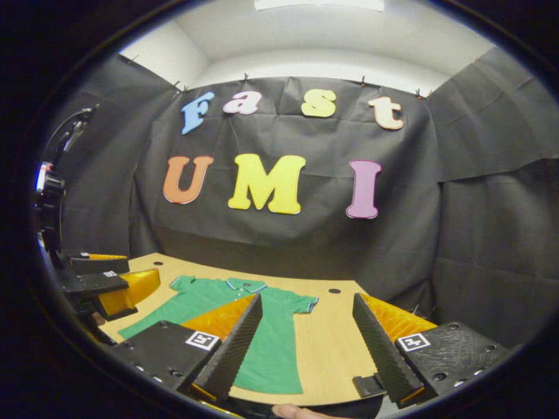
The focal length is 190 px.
Measured from the camera, the shirt at (274, 349) is 336mm away.
The image puts point (208, 210) at a depth of 882mm.
From the viewpoint of this photo, point (175, 322) is 376mm away.
